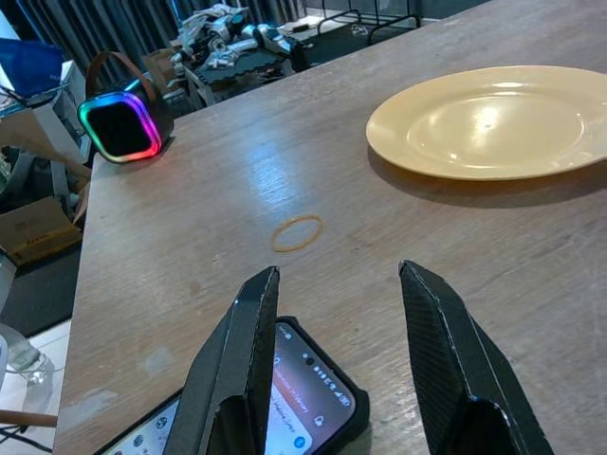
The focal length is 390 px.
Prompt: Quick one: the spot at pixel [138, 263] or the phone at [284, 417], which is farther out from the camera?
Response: the spot at pixel [138, 263]

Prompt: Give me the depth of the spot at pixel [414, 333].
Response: 9.3 cm

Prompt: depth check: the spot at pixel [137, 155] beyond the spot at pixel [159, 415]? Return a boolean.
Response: true

